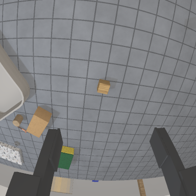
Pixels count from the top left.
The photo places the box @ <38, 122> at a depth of 325mm.
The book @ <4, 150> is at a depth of 444mm.
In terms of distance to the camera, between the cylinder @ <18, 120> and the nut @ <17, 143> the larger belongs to the nut.
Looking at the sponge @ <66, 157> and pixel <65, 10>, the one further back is the sponge @ <66, 157>.
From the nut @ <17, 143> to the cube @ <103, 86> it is 392mm.
